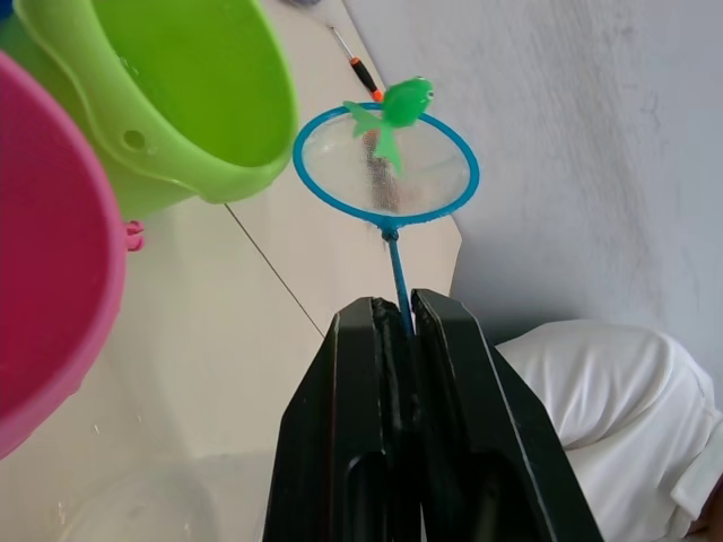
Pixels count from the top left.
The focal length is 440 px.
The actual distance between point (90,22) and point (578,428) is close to 79 centimeters.
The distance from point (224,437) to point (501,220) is 63 centimeters.
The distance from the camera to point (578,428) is 70 centimeters.
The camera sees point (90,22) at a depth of 13 centimeters.
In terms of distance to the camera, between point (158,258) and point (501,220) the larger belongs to point (501,220).
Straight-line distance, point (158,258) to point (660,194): 69 centimeters.
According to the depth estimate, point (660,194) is 64 centimeters from the camera.
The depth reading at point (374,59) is 63 centimeters.
